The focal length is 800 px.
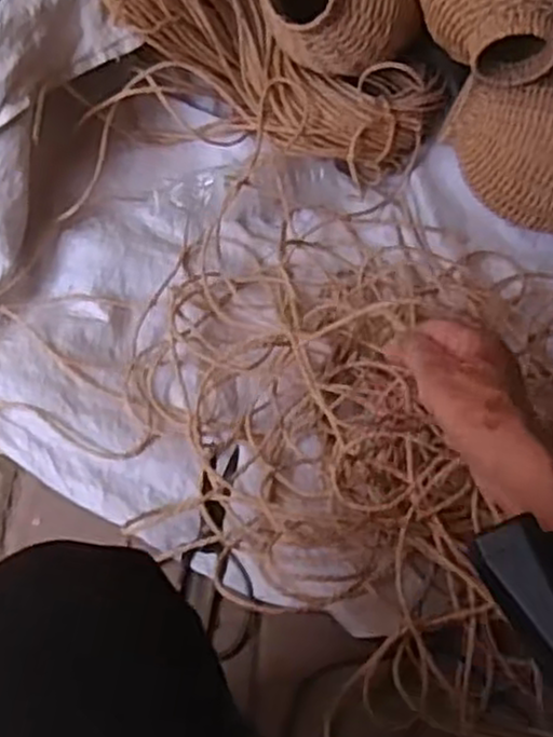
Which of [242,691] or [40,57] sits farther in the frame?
[40,57]

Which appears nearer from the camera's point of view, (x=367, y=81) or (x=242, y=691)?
(x=242, y=691)

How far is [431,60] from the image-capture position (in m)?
0.946

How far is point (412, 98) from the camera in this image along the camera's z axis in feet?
2.993

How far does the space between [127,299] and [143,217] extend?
117mm

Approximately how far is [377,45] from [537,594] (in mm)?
664

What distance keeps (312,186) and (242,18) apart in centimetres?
21.2

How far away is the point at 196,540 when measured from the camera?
2.657 feet

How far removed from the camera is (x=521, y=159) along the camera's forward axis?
820mm

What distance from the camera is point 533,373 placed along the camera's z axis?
85.3cm

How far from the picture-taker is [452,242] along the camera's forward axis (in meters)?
0.947

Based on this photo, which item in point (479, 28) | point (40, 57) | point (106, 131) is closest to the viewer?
point (479, 28)

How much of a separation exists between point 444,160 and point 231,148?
26.6cm

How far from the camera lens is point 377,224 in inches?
37.14

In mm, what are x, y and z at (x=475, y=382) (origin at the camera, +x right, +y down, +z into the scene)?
(111, 8, 439)

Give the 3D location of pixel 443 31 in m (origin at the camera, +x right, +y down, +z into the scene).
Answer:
(0.178, -0.360, 0.816)

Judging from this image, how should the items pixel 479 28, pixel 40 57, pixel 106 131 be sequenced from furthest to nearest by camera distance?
pixel 106 131 → pixel 40 57 → pixel 479 28

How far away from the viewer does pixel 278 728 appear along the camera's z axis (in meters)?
0.755

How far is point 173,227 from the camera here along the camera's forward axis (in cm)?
95.7

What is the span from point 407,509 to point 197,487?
0.707ft

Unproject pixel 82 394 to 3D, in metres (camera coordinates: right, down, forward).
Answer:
(-0.199, 0.025, 0.838)

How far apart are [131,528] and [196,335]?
0.694ft
